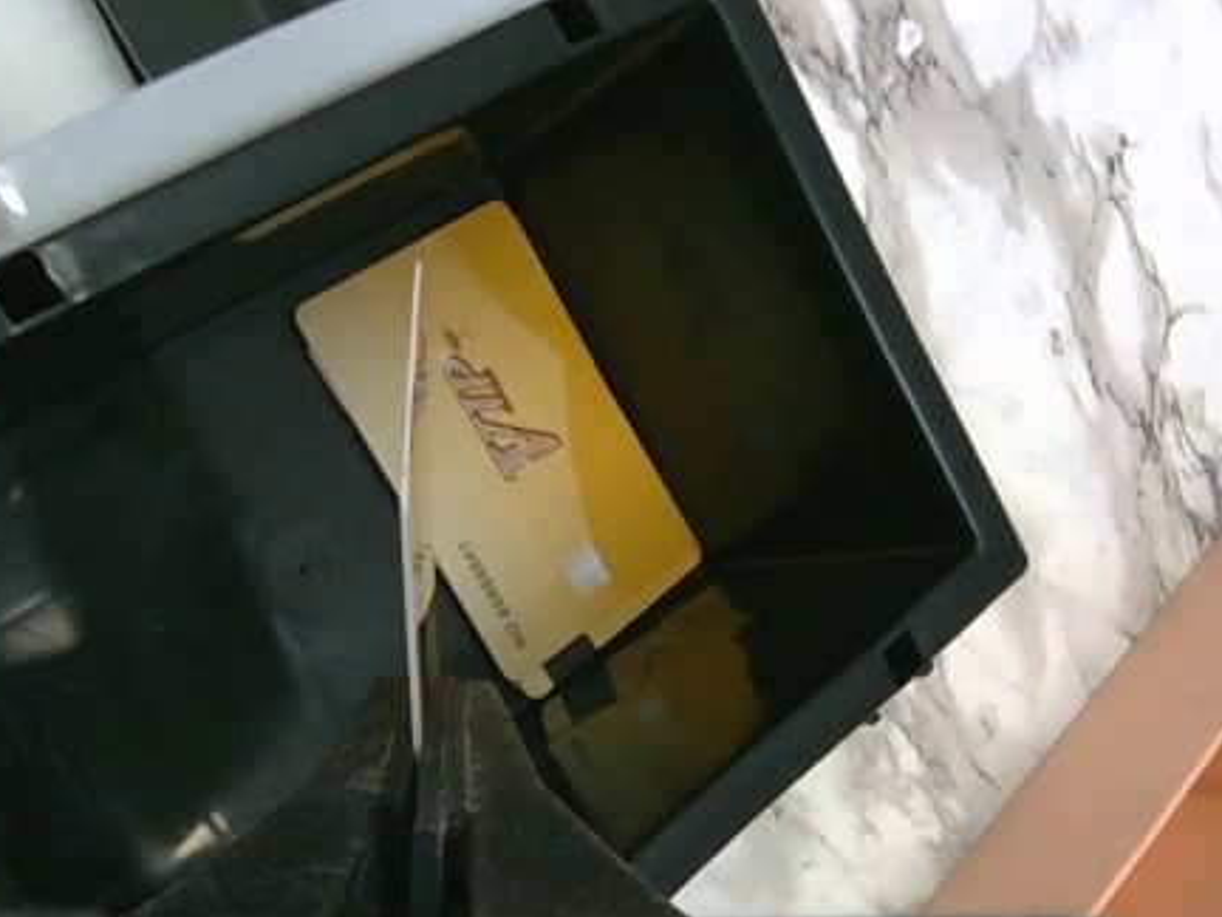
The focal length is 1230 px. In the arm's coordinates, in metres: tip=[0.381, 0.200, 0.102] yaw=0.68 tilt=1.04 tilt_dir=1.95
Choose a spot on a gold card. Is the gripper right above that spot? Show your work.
Gold card: at (558, 533)
Spot straight below the gripper: (237, 686)
Error right in the image ≈ 0.066 m
Error up in the image ≈ 0.030 m
Image right, in the arm's axes = (cos(yaw), sin(yaw)) = (cos(0.68), sin(0.68)) = (0.778, 0.629)
Image up, in the arm's axes = (-sin(yaw), cos(yaw)) = (-0.629, 0.778)
Move = error right × image right + error up × image up = 0.066 × (0.778, 0.629) + 0.030 × (-0.629, 0.778) = (0.032, 0.065) m
Target = tip + move = (0.381, 0.200) + (0.032, 0.065) = (0.413, 0.265) m
Distance to move = √(0.032² + 0.065²) = 0.072 m
Lined up (within 0.02 m)? 0.072 ≥ 0.02, so no
